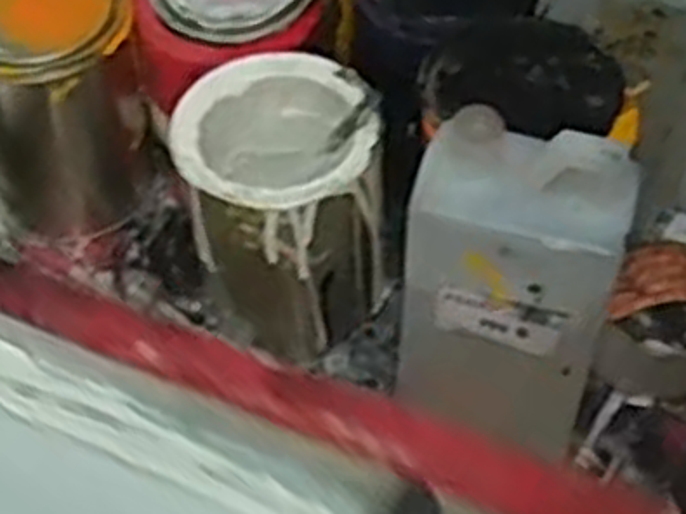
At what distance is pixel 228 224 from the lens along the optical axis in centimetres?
60.7

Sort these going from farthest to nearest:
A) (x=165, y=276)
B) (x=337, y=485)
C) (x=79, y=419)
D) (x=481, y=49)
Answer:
1. (x=165, y=276)
2. (x=481, y=49)
3. (x=79, y=419)
4. (x=337, y=485)

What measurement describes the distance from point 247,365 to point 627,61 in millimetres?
276

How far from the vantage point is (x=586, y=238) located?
0.513m

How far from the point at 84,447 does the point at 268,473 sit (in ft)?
0.332

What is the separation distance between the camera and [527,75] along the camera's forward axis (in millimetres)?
632

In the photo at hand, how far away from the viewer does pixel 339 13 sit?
76.0cm

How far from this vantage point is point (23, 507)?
1.816 ft

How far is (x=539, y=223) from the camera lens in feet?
1.700

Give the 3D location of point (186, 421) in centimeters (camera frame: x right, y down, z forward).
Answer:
(-7.3, 7.6, 56.1)

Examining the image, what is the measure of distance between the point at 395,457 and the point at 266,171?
10.37 inches

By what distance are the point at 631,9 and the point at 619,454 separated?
23.5 cm

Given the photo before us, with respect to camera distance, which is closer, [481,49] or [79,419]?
[79,419]

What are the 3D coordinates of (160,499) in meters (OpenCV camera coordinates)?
(-0.081, 0.107, 0.535)

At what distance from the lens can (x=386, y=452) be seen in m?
0.505

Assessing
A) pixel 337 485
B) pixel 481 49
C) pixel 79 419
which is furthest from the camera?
pixel 481 49

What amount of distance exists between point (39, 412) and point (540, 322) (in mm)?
249

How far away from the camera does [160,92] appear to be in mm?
698

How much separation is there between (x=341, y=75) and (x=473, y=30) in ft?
0.251

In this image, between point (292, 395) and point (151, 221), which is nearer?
point (292, 395)

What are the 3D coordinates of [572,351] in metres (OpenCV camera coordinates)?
(0.106, 0.044, 0.564)

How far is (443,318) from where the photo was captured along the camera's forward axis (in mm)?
581
